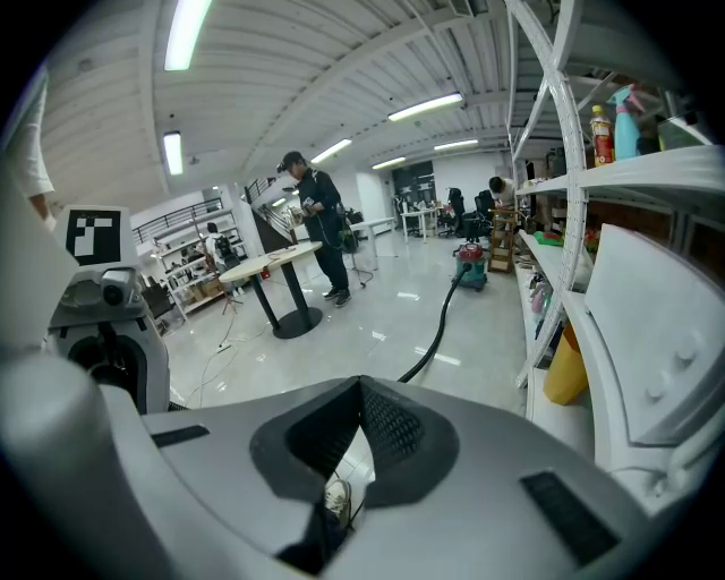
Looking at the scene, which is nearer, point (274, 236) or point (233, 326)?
point (233, 326)

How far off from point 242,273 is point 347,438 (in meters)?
1.28

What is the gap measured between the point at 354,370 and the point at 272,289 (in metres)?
2.66

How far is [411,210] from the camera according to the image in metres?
3.95

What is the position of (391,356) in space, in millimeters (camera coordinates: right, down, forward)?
(213, 418, 1160)

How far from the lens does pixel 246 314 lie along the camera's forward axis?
2.33 metres

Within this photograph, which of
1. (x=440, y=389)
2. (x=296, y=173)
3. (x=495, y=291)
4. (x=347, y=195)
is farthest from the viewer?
(x=347, y=195)

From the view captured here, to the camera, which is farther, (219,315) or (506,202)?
(219,315)

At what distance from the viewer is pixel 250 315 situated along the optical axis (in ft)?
7.38

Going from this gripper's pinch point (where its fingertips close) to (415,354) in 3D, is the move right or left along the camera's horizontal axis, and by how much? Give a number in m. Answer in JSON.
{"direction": "right", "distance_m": 0.382}

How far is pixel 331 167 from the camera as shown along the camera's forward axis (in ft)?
16.95

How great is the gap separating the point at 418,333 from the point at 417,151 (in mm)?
6058

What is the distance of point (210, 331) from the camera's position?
204.2 centimetres

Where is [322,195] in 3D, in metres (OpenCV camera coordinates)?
(-0.349, -0.916, 1.403)

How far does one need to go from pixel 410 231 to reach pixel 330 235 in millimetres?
4424

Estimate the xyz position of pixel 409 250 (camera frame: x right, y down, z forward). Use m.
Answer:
(1.051, -0.992, 3.580)

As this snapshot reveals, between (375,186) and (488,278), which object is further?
(375,186)

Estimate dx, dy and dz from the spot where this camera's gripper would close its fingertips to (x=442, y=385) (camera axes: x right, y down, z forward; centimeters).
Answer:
(47.2, 45.6, 76.0)

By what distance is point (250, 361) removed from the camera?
1.35 m

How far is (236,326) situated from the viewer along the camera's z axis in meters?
2.01

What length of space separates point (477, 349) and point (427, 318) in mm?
504

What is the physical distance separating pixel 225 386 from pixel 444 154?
24.692 feet

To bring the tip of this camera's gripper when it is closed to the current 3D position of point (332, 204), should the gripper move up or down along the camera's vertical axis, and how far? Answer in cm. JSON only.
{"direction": "up", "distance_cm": 91.1}

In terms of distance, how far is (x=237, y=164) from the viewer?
2.91 m

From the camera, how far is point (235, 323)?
6.910ft

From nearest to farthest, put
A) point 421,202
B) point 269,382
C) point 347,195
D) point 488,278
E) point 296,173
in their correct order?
1. point 269,382
2. point 296,173
3. point 488,278
4. point 421,202
5. point 347,195

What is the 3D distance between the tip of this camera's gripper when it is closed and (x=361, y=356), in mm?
1171
